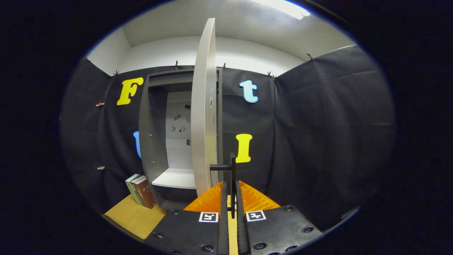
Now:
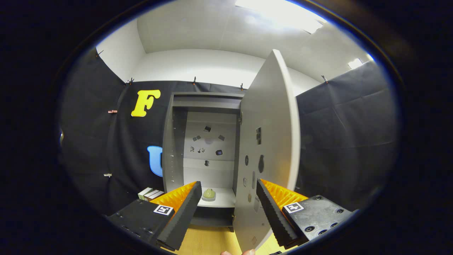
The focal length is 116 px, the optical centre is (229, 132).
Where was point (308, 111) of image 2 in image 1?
[294, 87]
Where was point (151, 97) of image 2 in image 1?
[135, 84]
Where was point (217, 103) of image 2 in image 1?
[189, 79]
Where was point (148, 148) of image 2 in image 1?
[134, 133]
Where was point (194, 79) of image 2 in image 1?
[176, 63]
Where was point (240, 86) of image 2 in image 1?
[223, 66]
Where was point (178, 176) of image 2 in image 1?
[159, 158]
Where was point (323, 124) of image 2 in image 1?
[312, 100]
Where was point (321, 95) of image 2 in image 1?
[307, 71]
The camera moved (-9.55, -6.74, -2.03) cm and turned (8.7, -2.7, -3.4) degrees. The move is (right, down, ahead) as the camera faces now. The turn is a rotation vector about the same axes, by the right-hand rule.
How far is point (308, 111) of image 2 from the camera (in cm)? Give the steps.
In image 1: (294, 87)
Lens distortion: too large to triangulate
Depth by eye ≈ 102.8 cm
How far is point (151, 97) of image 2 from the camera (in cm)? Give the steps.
In image 1: (135, 84)
Lens distortion: too large to triangulate
Depth by eye ≈ 88.4 cm
